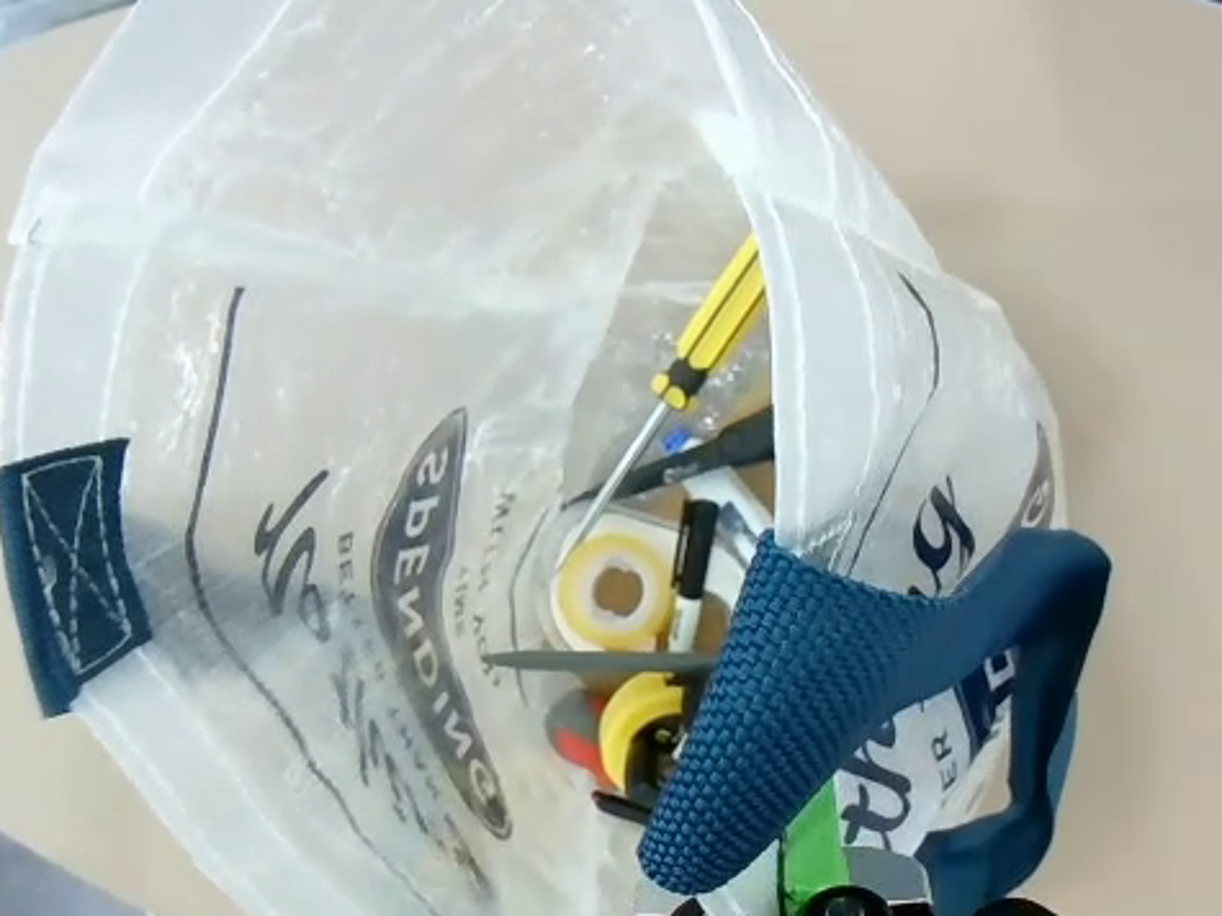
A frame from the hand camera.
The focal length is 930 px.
Input: If the camera focused exactly on the yellow screwdriver @ column 724, row 317, would the navy strap @ column 757, row 742 be blurred because it lies behind the focus or in front of the focus?
Output: in front of the focus
Input: If the image is covered over from the top downward, is the yellow screwdriver @ column 724, row 317 hidden before the navy strap @ column 757, row 742?
Output: yes
